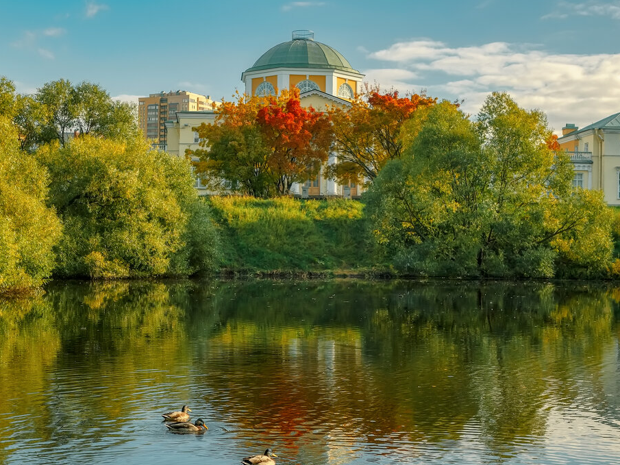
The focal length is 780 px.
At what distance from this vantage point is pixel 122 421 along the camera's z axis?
1237cm

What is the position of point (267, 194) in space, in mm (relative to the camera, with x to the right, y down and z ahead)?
(-3292, -2933, 61149)

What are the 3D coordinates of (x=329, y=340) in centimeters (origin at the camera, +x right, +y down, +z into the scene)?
(55, 297, 2146)

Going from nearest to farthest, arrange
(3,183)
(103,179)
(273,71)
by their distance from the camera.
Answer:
(3,183)
(103,179)
(273,71)

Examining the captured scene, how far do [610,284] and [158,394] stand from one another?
35.1 metres

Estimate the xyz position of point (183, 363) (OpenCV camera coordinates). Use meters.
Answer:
(-2.83, 2.93, 17.62)

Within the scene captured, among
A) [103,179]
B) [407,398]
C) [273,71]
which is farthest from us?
[273,71]

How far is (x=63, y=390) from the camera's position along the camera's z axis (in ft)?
48.3

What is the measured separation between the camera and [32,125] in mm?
60261

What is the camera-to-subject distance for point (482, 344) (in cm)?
2077

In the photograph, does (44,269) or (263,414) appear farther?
(44,269)

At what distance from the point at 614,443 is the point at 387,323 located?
14295 millimetres

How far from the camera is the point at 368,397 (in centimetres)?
1413

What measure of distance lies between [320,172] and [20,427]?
57347mm

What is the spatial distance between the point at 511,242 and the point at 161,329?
1043 inches

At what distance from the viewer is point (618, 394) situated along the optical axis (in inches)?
573

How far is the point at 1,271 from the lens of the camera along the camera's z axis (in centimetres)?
2956

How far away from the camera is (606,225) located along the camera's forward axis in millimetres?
44435

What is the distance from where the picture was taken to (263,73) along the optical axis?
262 feet

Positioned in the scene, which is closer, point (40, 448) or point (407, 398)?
point (40, 448)

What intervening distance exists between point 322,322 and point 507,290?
52.1 feet

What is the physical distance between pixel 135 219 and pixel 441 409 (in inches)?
1247
